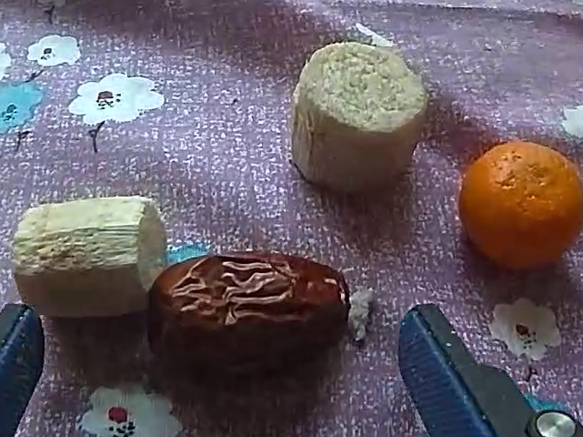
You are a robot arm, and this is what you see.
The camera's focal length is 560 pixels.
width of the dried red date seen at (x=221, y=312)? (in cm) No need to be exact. Around 3 centimetres across.
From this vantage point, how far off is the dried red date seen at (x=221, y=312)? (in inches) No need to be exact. 4 inches.
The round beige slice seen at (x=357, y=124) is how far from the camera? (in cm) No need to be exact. The camera is 13 centimetres from the round beige slice seen at (x=357, y=124).
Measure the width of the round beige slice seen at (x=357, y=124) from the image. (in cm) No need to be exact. Maybe 3 centimetres.
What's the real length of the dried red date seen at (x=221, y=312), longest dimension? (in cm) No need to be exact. I'd guess 4 centimetres.
